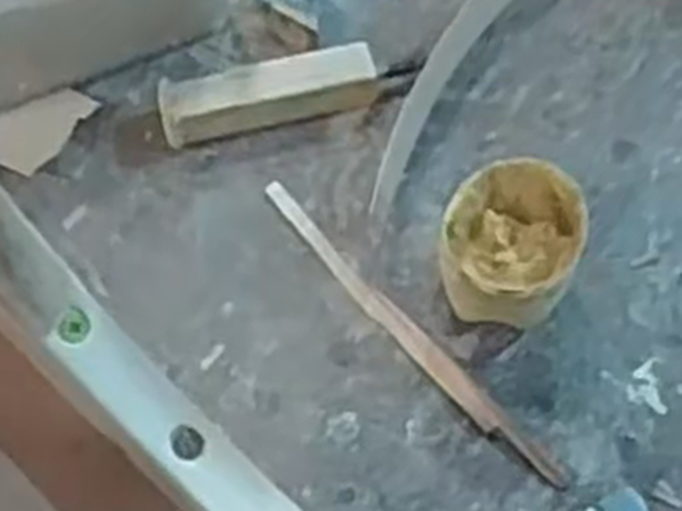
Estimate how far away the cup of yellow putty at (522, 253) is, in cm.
52.3
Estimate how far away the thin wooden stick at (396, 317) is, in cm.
53.7
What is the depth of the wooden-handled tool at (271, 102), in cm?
56.9
